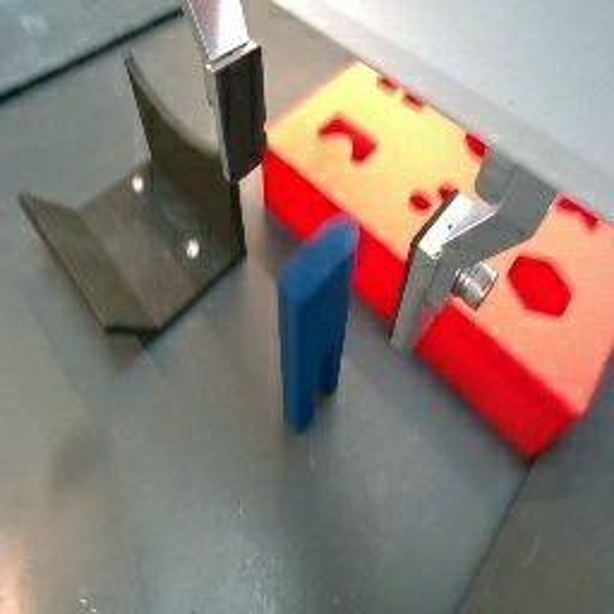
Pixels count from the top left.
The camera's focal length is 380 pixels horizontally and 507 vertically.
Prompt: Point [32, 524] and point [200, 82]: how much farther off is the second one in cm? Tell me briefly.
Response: Estimated 19.2 cm.

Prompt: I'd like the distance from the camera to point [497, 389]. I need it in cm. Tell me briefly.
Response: I'd say 20.9 cm.

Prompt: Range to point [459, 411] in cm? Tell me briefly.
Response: I'd estimate 23.0 cm.

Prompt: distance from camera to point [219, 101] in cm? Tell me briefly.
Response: Around 14.9 cm.

